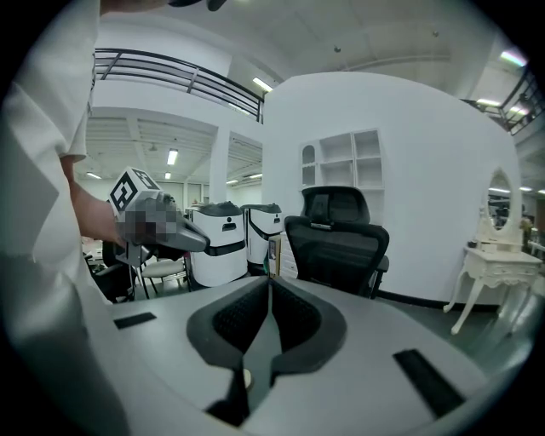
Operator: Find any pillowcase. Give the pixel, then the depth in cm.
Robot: The camera can't see the pillowcase from here.
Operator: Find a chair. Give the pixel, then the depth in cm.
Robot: (340, 243), 51 centimetres
